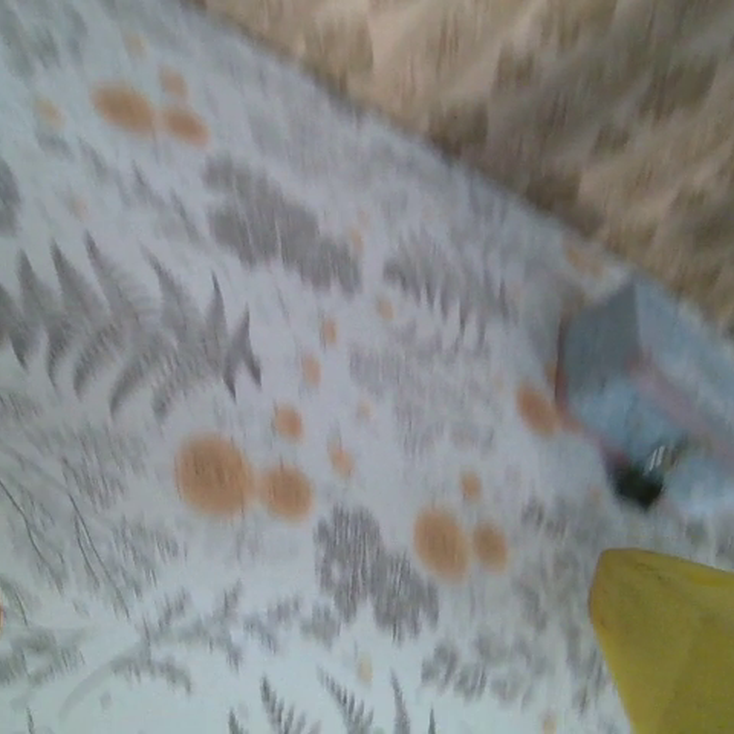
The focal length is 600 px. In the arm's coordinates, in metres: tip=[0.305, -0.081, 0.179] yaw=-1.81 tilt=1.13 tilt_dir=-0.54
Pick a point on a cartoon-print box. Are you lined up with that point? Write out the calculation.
Cartoon-print box: at (653, 383)
Going straight down, the gripper lands at: (44, 686)
Offset right in the image ≈ 0.367 m
Offset up in the image ≈ 0.206 m
Image right, in the arm's axes = (cos(yaw), sin(yaw)) = (cos(-1.81), sin(-1.81)) = (-0.237, -0.972)
Image up, in the arm's axes = (-sin(yaw), cos(yaw)) = (0.972, -0.237)
Move = offset right × image right + offset up × image up = 0.367 × (-0.237, -0.972) + 0.206 × (0.972, -0.237) = (0.113, -0.406) m
New position = tip + move = (0.305, -0.081) + (0.113, -0.406) = (0.418, -0.487) m
Length of the move = √(0.113² + (-0.406)²) = 0.421 m
Lined up (within 0.02 m)? 0.421 ≥ 0.02, so no
